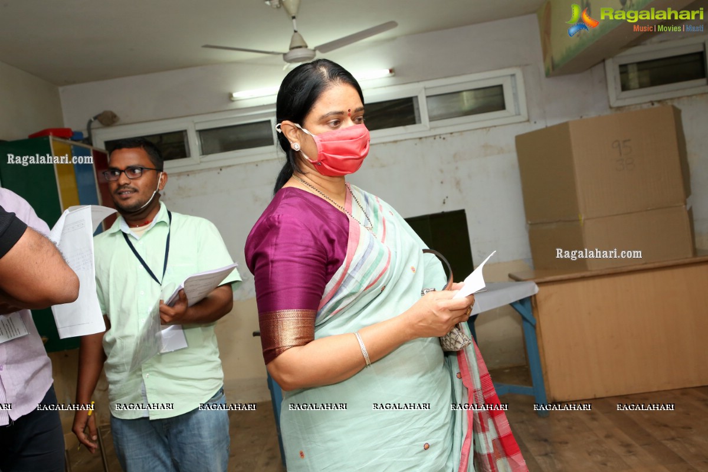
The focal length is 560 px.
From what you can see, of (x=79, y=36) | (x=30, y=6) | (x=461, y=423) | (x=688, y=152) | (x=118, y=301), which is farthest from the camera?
(x=688, y=152)

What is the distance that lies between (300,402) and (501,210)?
12.1ft

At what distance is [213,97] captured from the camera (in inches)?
180

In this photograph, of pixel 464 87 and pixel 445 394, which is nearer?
pixel 445 394

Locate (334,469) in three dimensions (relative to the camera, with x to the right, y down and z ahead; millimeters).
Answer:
(-36, 441, 1064)

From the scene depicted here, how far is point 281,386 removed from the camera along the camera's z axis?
3.36 feet

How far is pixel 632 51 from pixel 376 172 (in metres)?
2.19

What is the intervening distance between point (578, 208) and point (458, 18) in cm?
179

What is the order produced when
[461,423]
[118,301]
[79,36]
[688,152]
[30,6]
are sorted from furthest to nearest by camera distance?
[688,152] → [79,36] → [30,6] → [118,301] → [461,423]

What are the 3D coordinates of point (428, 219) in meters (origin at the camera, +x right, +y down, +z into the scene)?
(0.49, -0.11, 3.74)

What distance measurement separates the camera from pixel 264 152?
4.56 m

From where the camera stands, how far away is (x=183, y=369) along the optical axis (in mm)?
1753

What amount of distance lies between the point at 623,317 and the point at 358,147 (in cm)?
287

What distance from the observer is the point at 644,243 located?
3.42 meters

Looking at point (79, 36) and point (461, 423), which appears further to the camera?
point (79, 36)

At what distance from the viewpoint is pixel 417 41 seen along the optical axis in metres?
4.50

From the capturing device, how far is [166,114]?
4.57m

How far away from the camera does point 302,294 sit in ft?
3.19

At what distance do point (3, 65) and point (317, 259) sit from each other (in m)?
3.91

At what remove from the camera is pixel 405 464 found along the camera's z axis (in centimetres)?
108

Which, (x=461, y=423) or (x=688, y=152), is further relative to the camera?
(x=688, y=152)

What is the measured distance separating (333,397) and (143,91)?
13.6ft

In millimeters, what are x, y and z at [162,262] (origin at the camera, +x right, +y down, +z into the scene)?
(-621, 85, 1828)
